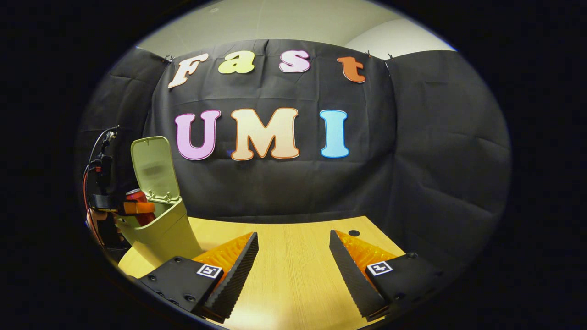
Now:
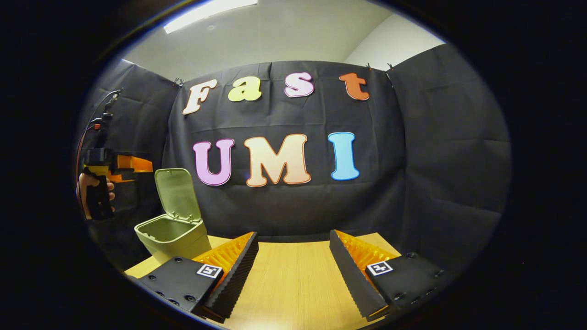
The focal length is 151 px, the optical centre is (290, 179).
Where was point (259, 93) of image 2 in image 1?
[252, 67]
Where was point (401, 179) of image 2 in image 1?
[389, 163]
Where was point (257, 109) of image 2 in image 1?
[248, 82]
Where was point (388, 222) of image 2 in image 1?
[375, 205]
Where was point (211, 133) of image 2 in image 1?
[196, 104]
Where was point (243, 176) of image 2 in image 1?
[227, 150]
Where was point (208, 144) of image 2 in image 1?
[192, 115]
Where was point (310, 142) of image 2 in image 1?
[301, 116]
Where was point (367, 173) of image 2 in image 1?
[357, 152]
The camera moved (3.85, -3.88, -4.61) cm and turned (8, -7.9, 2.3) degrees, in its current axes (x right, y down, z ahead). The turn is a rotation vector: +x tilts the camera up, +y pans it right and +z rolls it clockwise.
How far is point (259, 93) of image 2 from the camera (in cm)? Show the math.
Same point in image 1: (252, 67)
Lens distortion: too large to triangulate
Depth ≈ 85.4 cm
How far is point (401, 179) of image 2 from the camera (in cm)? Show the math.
Same point in image 1: (389, 163)
Lens distortion: too large to triangulate
Depth ≈ 84.1 cm
